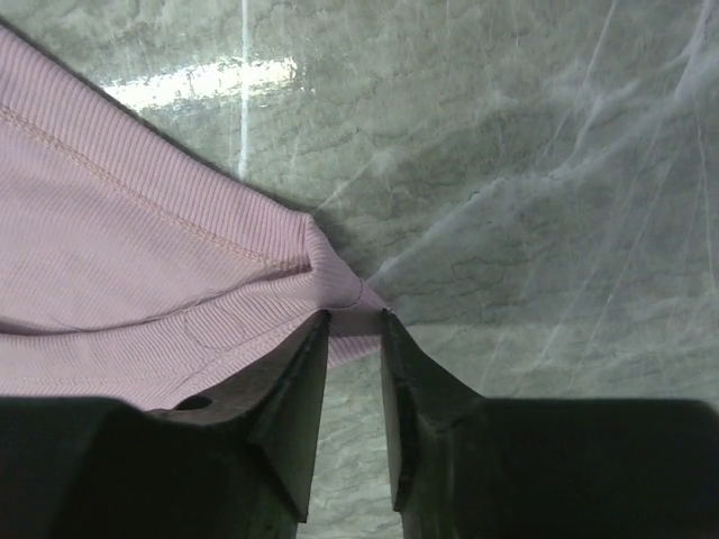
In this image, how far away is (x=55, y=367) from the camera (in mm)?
169

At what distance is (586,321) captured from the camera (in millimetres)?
151

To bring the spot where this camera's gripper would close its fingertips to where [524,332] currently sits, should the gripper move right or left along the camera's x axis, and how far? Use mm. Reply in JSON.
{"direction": "right", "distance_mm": 60}

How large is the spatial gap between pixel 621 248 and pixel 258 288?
0.117 metres

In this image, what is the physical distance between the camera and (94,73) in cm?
12.5

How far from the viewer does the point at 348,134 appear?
12.8 cm

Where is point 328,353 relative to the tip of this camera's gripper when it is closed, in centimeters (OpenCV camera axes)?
(-0.9, 1.2, 1.0)

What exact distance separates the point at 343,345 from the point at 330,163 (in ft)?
0.208

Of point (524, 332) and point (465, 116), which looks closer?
point (465, 116)

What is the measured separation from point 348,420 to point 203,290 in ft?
0.253

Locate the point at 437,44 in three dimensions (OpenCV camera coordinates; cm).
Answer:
(1.8, -5.9, 11.6)

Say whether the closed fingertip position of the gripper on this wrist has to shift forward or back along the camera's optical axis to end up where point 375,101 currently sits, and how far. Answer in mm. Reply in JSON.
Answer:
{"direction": "back", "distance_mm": 25}

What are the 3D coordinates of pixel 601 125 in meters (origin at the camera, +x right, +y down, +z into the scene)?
(0.065, -0.040, 0.123)

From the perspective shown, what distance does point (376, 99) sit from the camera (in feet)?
0.405

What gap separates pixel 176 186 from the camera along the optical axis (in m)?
0.135

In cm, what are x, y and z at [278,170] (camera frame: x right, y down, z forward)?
(-2.8, -2.9, 13.4)

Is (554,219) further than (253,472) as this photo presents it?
Yes

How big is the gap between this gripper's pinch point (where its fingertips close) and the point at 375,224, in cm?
3.4

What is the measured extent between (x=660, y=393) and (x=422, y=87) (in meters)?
0.140

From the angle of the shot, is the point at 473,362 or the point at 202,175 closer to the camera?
the point at 202,175

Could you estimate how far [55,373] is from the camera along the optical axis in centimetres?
17.1

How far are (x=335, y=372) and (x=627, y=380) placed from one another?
0.353 ft

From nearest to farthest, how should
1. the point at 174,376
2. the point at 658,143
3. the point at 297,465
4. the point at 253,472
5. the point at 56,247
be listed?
the point at 253,472
the point at 297,465
the point at 658,143
the point at 56,247
the point at 174,376

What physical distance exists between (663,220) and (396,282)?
0.084m

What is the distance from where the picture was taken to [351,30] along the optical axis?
11.6 centimetres

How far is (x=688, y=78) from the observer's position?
11.6 centimetres

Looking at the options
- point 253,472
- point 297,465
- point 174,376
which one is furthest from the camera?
point 174,376
